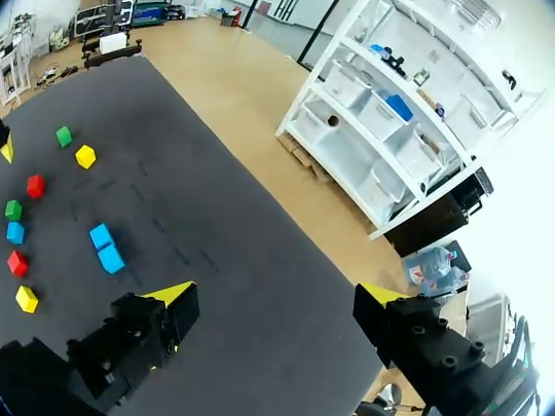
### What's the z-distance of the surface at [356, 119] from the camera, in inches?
47.9

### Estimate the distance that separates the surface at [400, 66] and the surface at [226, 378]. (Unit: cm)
180.9

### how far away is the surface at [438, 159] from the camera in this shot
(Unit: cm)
98.4

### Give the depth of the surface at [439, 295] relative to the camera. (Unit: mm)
986

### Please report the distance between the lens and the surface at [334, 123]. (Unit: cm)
130.0

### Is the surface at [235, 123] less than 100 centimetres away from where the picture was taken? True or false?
false

